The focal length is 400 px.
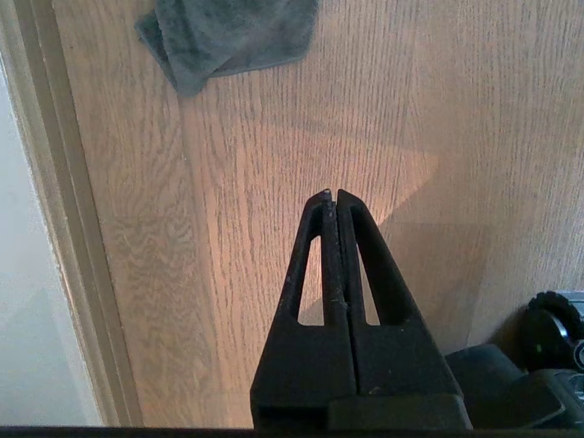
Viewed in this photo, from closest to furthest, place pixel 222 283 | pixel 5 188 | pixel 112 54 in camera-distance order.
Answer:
pixel 5 188, pixel 112 54, pixel 222 283

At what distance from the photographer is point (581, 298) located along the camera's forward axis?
46.2 cm

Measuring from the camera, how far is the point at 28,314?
40.4 centimetres

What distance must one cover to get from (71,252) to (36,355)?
0.113 meters

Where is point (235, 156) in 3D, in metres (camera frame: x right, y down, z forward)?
(-0.067, -0.074, 0.469)

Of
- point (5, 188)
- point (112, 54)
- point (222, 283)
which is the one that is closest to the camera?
point (5, 188)

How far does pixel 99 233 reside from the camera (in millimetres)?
503

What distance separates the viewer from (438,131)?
453 mm

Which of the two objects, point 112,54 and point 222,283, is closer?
point 112,54

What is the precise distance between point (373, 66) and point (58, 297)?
435 millimetres

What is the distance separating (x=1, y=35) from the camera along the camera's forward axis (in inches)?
13.89

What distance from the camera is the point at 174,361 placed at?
591mm

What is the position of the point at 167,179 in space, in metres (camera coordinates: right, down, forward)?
(-0.150, -0.047, 0.480)

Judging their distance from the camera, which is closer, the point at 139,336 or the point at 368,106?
the point at 368,106

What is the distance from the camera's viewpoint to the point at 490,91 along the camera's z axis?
43.3cm

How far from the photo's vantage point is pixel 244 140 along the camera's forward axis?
1.514ft

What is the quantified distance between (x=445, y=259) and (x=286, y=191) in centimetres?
23.0

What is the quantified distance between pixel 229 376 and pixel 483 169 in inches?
18.13

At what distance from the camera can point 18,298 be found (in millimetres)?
389

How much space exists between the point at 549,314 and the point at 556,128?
0.222 m

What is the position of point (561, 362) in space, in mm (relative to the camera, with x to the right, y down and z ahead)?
(301, 161, 431)

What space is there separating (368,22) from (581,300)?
0.401m
